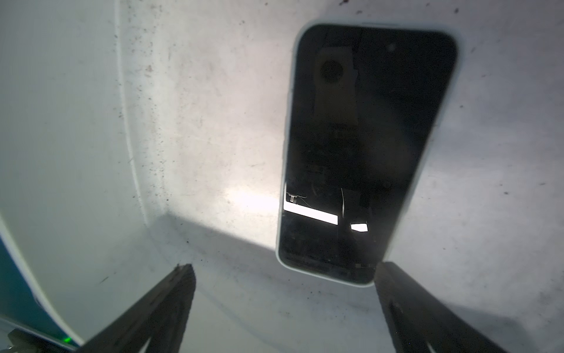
<question>what in-plane offset gets the end effector aligned with the cream-white shallow plastic storage box seen at (61, 153) in the wrist cam view
In cm, please. No need to be exact.</question>
<answer>13cm left; 5cm up</answer>
<question>How far forward of the tool tip is the cream-white shallow plastic storage box seen at (61, 153), along the tool axis in cm? No need to be exact.</question>
<answer>4cm</answer>
